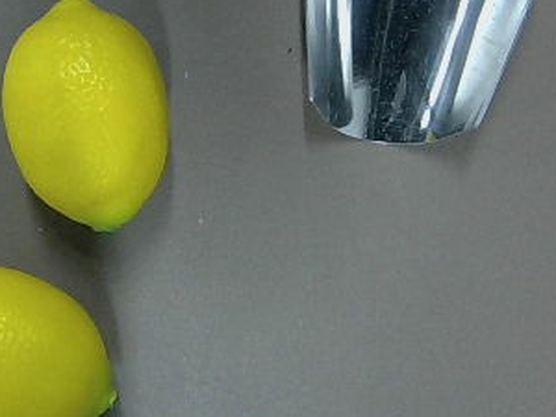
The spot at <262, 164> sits 37.5 centimeters from the camera.
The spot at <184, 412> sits 38.3 centimeters from the camera.
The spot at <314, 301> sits 38.2 centimeters from the camera.
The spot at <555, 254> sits 38.8 centimeters from the camera.
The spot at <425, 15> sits 34.8 centimeters from the camera.
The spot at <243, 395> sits 38.5 centimeters from the camera.
